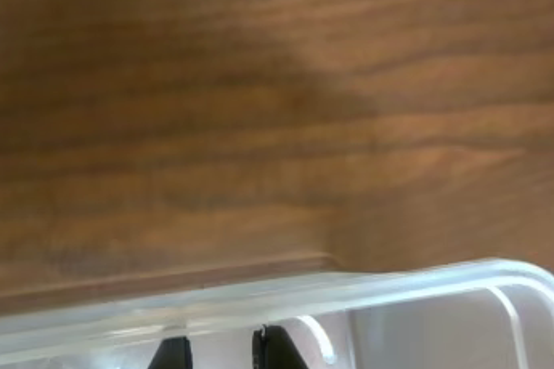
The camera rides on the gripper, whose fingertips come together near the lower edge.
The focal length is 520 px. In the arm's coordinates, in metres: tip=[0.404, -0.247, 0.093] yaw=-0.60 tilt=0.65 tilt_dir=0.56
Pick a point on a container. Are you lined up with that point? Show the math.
Container: at (444, 350)
Where the gripper would land, going straight down: (163, 294)
Error right in the image ≈ 0.108 m
Error up in the image ≈ -0.022 m
Image right, in the arm's axes = (cos(yaw), sin(yaw)) = (cos(-0.60), sin(-0.60)) = (0.825, -0.565)
Image up, in the arm's axes = (-sin(yaw), cos(yaw)) = (0.565, 0.825)
Move = error right × image right + error up × image up = 0.108 × (0.825, -0.565) + (-0.022) × (0.565, 0.825) = (0.077, -0.079) m
New position = tip + move = (0.404, -0.247) + (0.077, -0.079) = (0.481, -0.326) m
Length of the move = √(0.077² + (-0.079)²) = 0.110 m
Lined up (within 0.02 m)? 0.110 ≥ 0.02, so no
